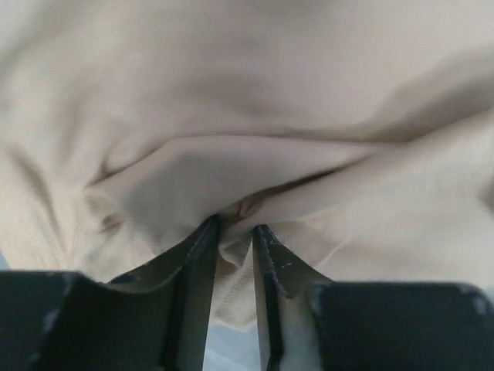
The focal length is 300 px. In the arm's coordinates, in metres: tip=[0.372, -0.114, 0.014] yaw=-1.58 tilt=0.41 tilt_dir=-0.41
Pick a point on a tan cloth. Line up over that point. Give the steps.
Tan cloth: at (247, 93)
Going straight down, the gripper lands at: (232, 214)
Gap right in the picture: about 0.009 m
Gap up in the picture: about 0.059 m
Picture right, in the arm's axes = (cos(yaw), sin(yaw)) = (cos(-1.58), sin(-1.58)) = (-0.009, -1.000)
Picture up, in the arm's axes = (-sin(yaw), cos(yaw)) = (1.000, -0.009)
Move = gap right * picture right + gap up * picture up = 0.009 * (-0.009, -1.000) + 0.059 * (1.000, -0.009) = (0.059, -0.010) m
Goal = tip + move = (0.372, -0.114) + (0.059, -0.010) = (0.431, -0.124) m
Length of the move = sqrt(0.059^2 + (-0.010)^2) = 0.060 m
Already lined up (within 0.02 m)? 0.060 >= 0.02, so no
